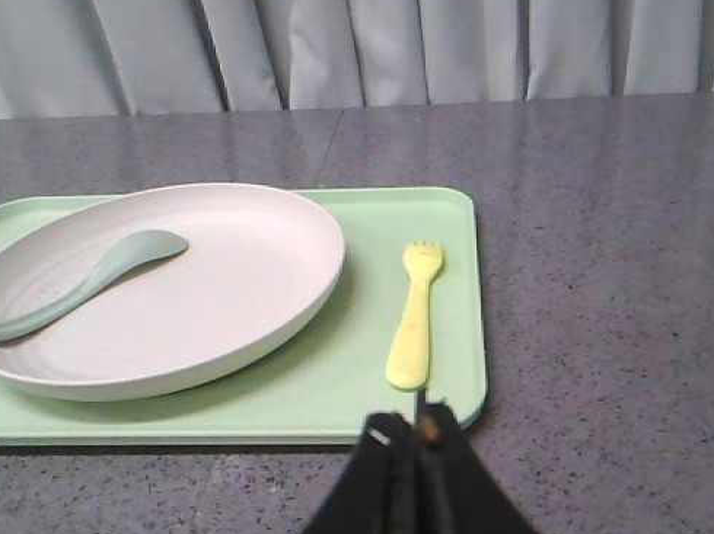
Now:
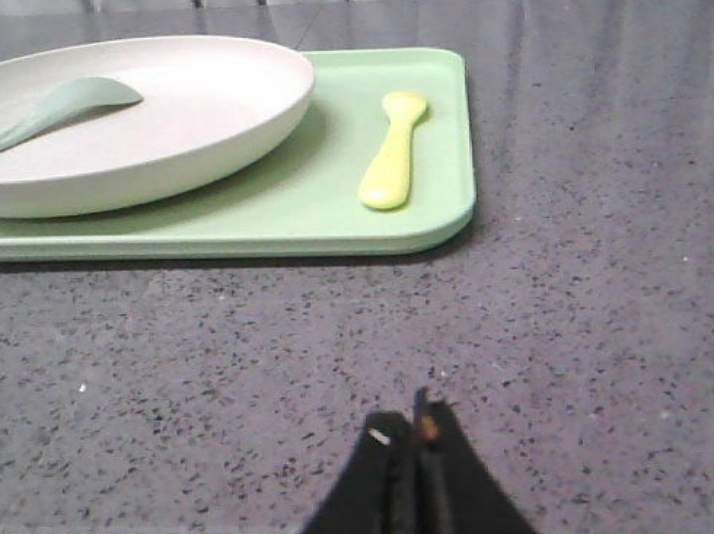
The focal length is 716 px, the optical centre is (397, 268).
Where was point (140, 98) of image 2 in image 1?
[186, 244]
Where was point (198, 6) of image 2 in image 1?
[227, 110]
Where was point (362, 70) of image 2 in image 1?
[381, 205]
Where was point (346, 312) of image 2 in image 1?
hidden
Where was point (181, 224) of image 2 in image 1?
[234, 404]
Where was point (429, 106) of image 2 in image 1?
[444, 259]
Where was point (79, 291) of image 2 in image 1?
[153, 479]
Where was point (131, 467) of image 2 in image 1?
out of view
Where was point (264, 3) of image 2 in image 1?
[287, 108]
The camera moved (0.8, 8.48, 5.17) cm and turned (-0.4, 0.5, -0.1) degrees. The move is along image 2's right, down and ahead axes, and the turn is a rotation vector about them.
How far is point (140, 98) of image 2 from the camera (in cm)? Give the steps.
Match in image 1: (186, 244)
Lens distortion: small
Without the rotation = (186, 244) rotated by (0.4, -0.5, 0.1) degrees = (179, 239)
Disparity in y = 239 - 98 = 141 px
Pixels from centre = 239 - 268 = -29 px
Depth = (focal length · move down - pixels from centre · move ahead) / disparity = (716 · 8.48 - (-29) · 5.17) / 141 = (6071.68 - (-149.93)) / 141 = 6221.61 / 141 = 44.1 cm
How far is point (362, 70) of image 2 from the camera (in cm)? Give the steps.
Match in image 1: (381, 205)
Lens distortion: small
Without the rotation = (381, 205) rotated by (0.4, -0.5, 0.1) degrees = (375, 200)
Disparity in y = 200 - 70 = 130 px
Pixels from centre = 200 - 268 = -68 px
Depth = (focal length · move down - pixels from centre · move ahead) / disparity = (716 · 8.48 - (-68) · 5.17) / 130 = (6071.68 - (-351.56)) / 130 = 6423.24 / 130 = 49.4 cm
